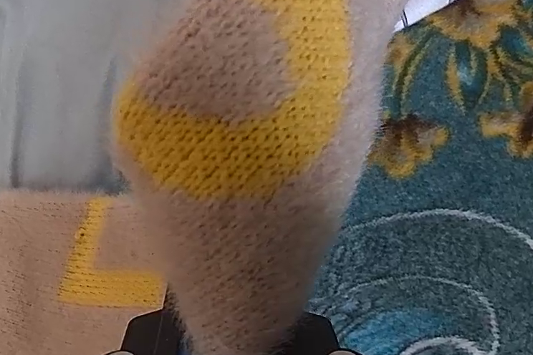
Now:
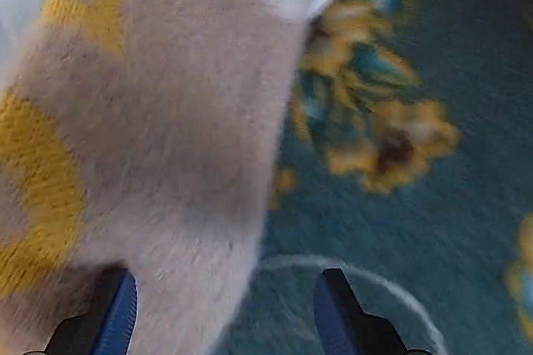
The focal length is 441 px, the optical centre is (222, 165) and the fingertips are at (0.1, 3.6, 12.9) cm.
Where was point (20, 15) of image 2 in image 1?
out of view
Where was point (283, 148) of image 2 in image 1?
[438, 107]
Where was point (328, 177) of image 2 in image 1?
[480, 139]
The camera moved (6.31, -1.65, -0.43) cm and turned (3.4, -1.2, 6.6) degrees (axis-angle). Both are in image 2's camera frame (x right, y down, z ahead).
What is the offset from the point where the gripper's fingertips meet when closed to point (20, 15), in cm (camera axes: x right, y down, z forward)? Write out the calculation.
Same point in image 1: out of view, so can't triangulate
Depth by eye: about 18.9 cm
Right of the camera: about -9.8 cm
Down from the camera: about -7.3 cm
Offset = (right, down, depth) - fingertips = (-9.8, -7.3, 18.9) - (0.1, 3.6, 12.9) = (-9.9, -10.9, 6.0) cm
Between the fingers? no
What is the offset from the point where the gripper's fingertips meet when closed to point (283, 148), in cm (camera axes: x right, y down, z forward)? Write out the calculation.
Same point in image 1: (438, 107)
Lens distortion: too large to triangulate
Depth by eye: about 16.1 cm
Right of the camera = (x - centre x) * depth / focal length = (283 - 222) * 16.1 / 441 = 2.2 cm
Down from the camera = (y - centre y) * depth / focal length = (148 - 165) * 16.1 / 441 = -0.6 cm
Offset = (right, down, depth) - fingertips = (2.2, -0.6, 16.1) - (0.1, 3.6, 12.9) = (2.1, -4.2, 3.2) cm
Between the fingers? no
